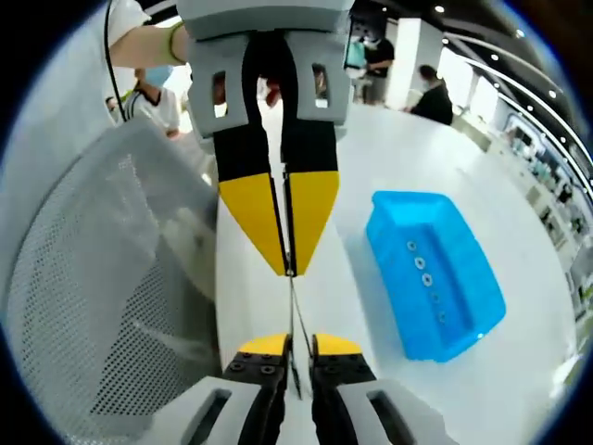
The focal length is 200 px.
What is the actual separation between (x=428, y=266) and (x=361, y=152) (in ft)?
0.828

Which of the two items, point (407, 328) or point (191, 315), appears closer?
point (407, 328)

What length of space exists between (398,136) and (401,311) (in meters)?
0.475

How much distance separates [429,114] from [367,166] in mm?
1509

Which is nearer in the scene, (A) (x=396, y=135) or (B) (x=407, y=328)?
(B) (x=407, y=328)

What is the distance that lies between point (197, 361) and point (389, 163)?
41.8 cm

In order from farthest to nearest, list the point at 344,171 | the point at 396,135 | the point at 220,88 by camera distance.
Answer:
the point at 396,135 → the point at 344,171 → the point at 220,88

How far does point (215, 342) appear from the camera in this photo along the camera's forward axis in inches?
6.36

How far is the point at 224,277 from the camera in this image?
0.588 ft

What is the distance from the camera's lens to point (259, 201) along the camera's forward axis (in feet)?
0.251

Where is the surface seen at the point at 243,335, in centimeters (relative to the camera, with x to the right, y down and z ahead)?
(-4.7, 8.4, 14.8)

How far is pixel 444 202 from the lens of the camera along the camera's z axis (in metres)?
0.198

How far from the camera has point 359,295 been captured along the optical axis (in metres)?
0.175

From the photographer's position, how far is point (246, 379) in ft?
0.185

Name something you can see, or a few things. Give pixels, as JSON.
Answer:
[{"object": "thin metal tweezers", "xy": [292, 308]}]

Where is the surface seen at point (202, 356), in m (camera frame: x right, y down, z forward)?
(-0.091, 0.114, 0.146)

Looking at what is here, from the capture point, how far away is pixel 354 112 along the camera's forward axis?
0.522m

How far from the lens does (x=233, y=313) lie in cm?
15.9
